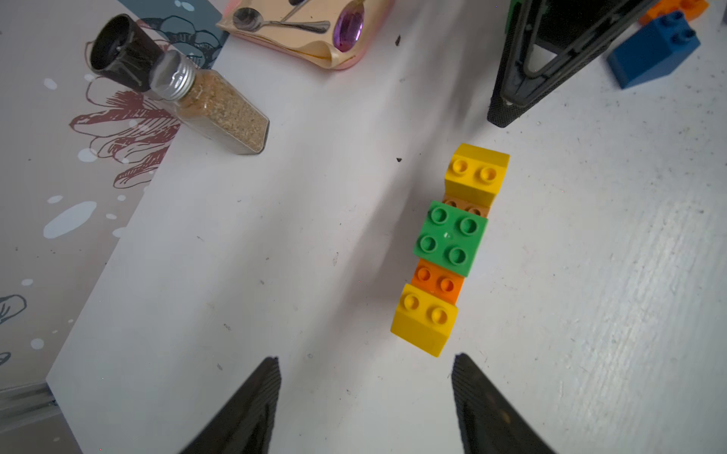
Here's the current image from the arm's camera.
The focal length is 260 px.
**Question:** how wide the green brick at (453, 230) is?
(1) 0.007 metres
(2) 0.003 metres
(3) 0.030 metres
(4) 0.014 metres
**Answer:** 3

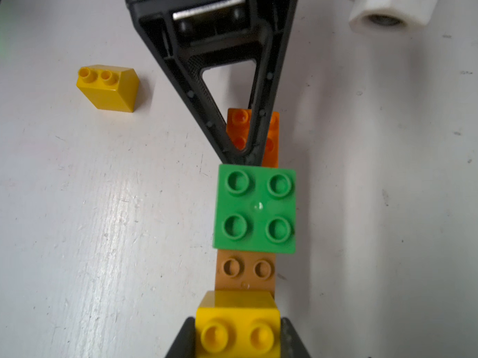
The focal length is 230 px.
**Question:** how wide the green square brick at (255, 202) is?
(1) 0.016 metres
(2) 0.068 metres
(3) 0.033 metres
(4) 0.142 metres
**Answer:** 3

